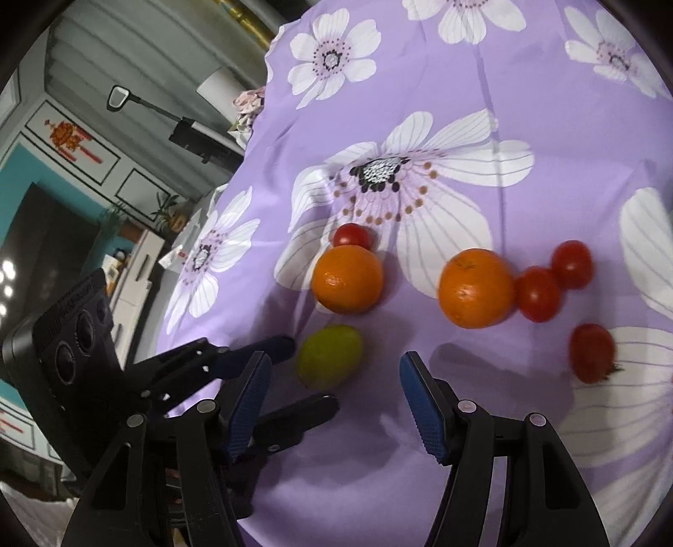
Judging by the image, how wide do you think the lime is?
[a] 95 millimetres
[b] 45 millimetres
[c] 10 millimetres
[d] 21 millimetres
[b] 45 millimetres
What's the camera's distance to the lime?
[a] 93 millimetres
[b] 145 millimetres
[b] 145 millimetres
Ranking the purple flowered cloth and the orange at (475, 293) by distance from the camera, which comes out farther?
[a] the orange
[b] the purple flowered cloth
[b] the purple flowered cloth
